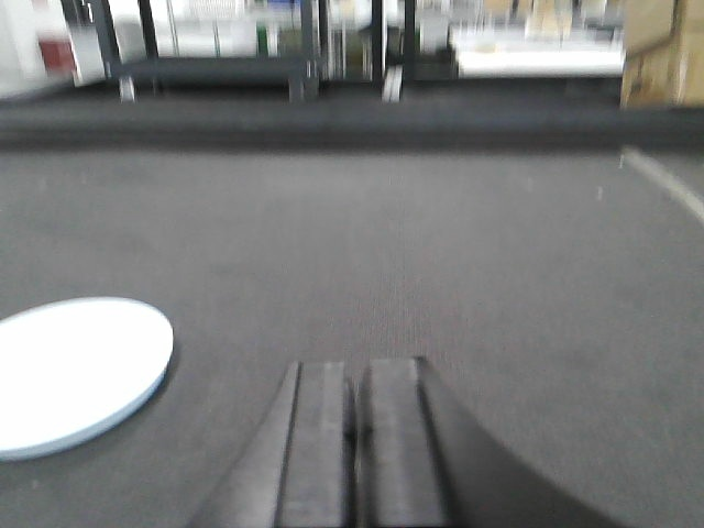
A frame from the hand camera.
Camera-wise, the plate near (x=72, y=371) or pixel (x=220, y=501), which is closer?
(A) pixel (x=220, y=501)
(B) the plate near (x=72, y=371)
(A) pixel (x=220, y=501)

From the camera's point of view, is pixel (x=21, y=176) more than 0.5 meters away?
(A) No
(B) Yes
(B) Yes

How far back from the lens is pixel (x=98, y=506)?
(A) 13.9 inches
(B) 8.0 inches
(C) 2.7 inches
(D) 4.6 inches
(A) 13.9 inches

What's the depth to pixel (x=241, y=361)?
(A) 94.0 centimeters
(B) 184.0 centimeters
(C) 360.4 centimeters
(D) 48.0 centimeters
(D) 48.0 centimeters

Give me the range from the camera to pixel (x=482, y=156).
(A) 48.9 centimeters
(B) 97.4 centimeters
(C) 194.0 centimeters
(B) 97.4 centimeters

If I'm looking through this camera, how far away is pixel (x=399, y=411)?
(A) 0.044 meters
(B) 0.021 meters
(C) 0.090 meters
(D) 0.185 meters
(C) 0.090 meters

